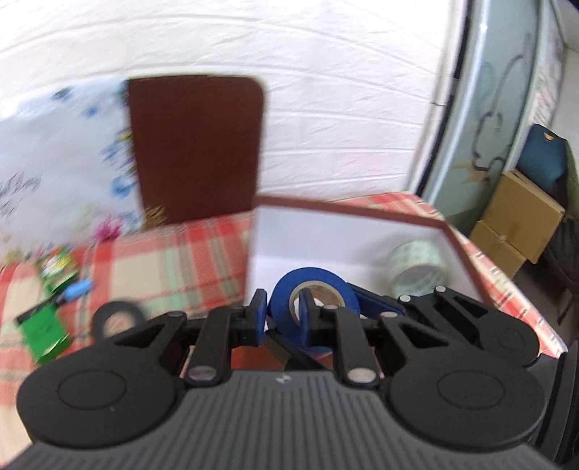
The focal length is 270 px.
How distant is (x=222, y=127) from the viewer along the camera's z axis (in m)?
0.363

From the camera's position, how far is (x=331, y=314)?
98 mm

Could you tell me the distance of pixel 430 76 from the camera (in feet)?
1.639

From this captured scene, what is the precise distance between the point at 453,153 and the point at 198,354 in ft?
2.751

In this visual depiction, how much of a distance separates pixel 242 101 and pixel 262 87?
38mm

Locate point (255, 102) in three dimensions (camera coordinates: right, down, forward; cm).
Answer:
(-3.8, -19.1, 36.1)

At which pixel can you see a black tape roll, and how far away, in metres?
(116, 319), 0.247 metres

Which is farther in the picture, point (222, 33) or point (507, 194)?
point (507, 194)

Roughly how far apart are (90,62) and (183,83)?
13.8 centimetres

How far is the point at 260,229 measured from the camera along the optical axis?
33.4 centimetres

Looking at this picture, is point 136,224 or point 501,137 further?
point 501,137

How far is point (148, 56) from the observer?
0.871 feet

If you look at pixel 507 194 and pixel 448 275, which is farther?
pixel 507 194

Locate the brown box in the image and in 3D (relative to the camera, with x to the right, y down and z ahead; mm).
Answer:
(366, 214), at (106, -23, 325)

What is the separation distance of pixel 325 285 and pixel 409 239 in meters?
0.256

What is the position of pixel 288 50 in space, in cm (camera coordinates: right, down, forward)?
(1.1, -28.1, 34.8)

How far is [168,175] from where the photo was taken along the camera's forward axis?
1.192ft

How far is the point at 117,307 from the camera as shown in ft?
0.843

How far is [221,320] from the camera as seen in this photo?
0.087m

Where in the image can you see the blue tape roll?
[319,290]

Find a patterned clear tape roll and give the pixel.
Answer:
[417, 264]

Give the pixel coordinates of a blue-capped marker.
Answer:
[76, 290]
